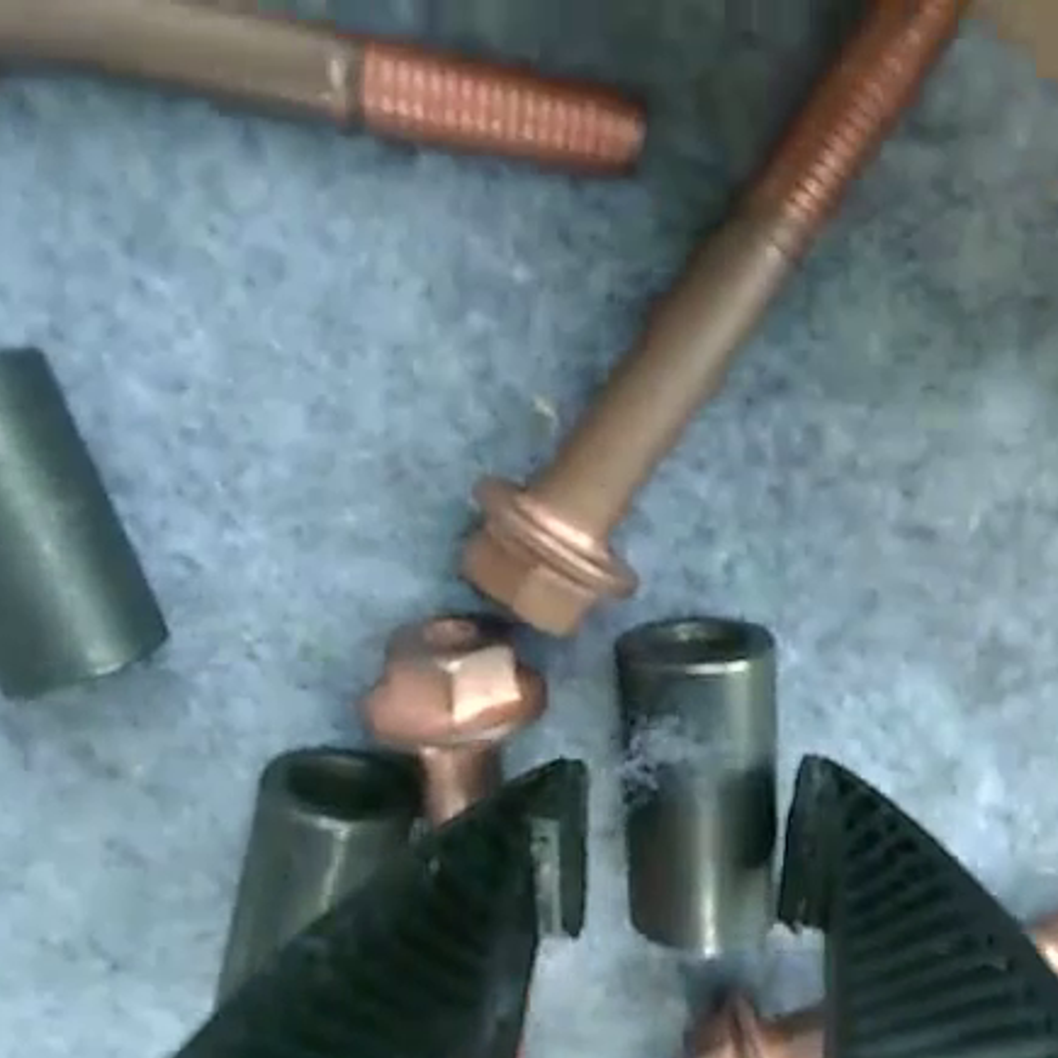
**For my lab report, what is the width of the upright-lying dark sleeve? Report lengths in millimetres.**
16

**How far does the long bolt lie from the point of view of this shot? Report lengths in millimetres.**
112

**how long is the upright-lying dark sleeve actually, not in the image
Report lengths in millimetres.**
38

**Please tell me the depth of the upright-lying dark sleeve as seen from the camera. Report lengths in millimetres.**
116

**Can you measure the upright-lying dark sleeve near (696, 781) to the long bolt near (696, 339)? Report lengths in millimetres.**
46

